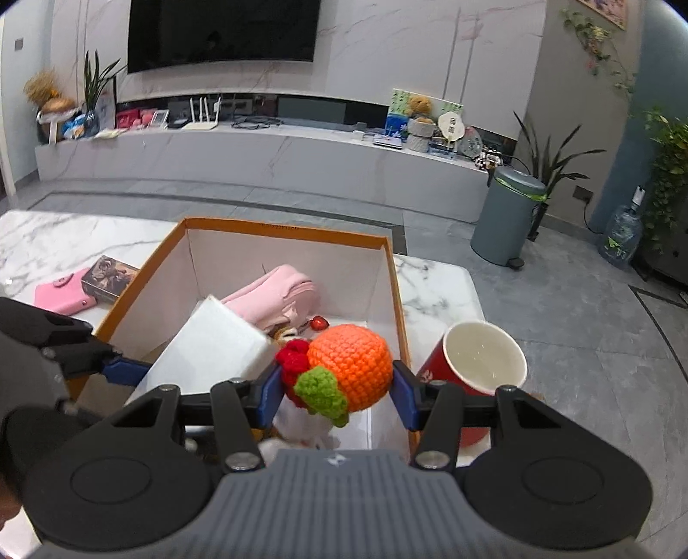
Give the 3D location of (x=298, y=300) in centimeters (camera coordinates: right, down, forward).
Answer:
(-4.6, 2.1, 32.4)

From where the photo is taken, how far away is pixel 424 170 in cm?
171.3

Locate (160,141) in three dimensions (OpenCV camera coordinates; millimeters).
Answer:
(-1171, -895, 1683)

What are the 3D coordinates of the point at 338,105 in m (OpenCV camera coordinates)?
(-0.037, -1.064, 1.762)

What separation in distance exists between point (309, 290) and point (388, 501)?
0.29m

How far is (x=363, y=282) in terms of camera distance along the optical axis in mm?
358

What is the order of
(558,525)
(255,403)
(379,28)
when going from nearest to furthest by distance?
(558,525)
(255,403)
(379,28)

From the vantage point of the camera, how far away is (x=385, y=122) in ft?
5.87

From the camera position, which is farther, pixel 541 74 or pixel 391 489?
pixel 541 74

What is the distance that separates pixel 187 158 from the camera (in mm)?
1748

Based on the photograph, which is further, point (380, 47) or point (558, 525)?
point (380, 47)

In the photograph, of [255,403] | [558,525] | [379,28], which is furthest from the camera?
[379,28]

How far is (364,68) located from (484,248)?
122.7 cm

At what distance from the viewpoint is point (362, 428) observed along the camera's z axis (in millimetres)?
279

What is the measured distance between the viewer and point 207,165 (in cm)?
177.6

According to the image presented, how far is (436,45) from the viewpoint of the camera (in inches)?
56.67

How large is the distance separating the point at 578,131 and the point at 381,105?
4.544 ft

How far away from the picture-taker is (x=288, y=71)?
1.61 meters

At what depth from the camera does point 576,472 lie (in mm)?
43

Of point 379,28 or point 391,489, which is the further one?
point 379,28

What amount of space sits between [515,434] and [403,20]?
2022 mm

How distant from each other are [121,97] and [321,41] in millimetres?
1497

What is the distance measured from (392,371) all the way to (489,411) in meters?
0.05
